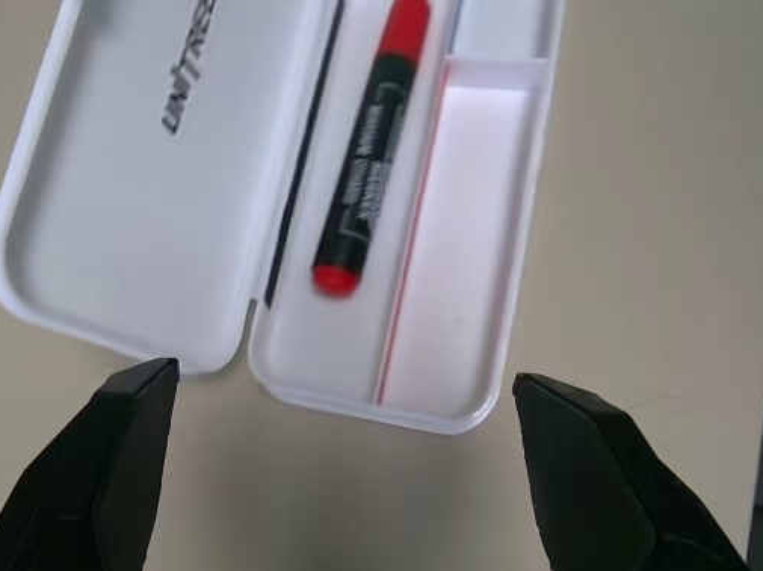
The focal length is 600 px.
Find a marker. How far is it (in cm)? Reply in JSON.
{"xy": [355, 210], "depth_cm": 21.3}
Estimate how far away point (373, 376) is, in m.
0.208
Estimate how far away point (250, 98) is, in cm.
21.8
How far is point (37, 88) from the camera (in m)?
0.159
